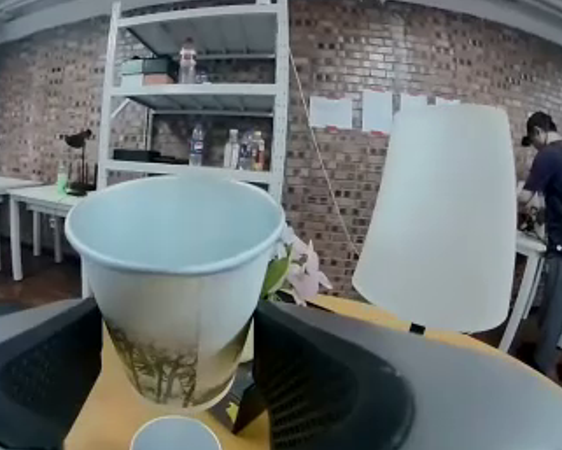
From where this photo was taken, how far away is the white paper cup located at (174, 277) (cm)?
5 centimetres.
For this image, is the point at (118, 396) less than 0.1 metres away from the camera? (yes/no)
No.
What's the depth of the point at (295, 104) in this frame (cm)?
174 centimetres.
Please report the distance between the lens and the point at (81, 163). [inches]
68 inches.
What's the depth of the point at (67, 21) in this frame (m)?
1.40 metres.
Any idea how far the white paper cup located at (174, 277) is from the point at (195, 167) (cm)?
125 centimetres.
